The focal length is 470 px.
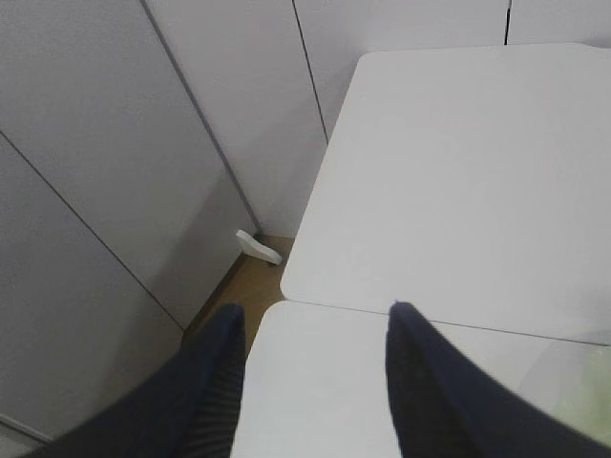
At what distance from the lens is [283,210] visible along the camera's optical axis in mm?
1544

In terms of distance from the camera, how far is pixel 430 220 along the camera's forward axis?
65.7cm

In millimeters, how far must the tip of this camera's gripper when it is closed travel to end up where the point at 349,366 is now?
455

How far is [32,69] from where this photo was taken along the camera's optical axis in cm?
88.5

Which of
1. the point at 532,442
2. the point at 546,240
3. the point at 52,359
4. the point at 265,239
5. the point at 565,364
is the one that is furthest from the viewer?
the point at 265,239

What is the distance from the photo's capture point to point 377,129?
0.81 metres

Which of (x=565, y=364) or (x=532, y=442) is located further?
(x=565, y=364)

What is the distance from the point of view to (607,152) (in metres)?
0.66

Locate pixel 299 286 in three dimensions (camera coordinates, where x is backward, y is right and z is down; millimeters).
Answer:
(-638, -9, 100)

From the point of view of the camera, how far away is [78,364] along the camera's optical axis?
107.8 centimetres

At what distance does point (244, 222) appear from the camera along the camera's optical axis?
5.218ft

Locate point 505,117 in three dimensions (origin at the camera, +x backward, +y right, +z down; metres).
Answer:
(-0.757, 0.320, -0.153)

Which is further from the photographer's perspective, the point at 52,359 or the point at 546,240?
the point at 52,359

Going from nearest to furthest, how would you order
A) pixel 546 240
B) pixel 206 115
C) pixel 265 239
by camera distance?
1. pixel 546 240
2. pixel 206 115
3. pixel 265 239

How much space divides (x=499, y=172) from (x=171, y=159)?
84.7 centimetres

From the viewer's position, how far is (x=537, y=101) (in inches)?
30.00

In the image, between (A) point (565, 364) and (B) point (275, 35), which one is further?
(B) point (275, 35)

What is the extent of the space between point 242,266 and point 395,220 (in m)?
1.00

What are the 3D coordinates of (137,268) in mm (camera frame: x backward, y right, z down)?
(-1222, -435, 143)

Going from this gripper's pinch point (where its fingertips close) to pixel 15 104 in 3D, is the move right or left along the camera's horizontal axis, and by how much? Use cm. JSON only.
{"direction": "left", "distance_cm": 53.6}

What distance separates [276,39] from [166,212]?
0.54 m

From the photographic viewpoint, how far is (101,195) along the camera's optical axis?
1.08 metres

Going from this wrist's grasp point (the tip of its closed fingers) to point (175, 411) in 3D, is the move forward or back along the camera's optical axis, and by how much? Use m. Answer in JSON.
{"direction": "back", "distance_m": 0.047}

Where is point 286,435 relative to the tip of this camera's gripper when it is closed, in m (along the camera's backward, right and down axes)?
(-0.397, -0.023, 0.207)

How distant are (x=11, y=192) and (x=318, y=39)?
67.9 cm

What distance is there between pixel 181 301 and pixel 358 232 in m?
0.88

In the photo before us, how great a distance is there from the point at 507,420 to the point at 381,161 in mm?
704
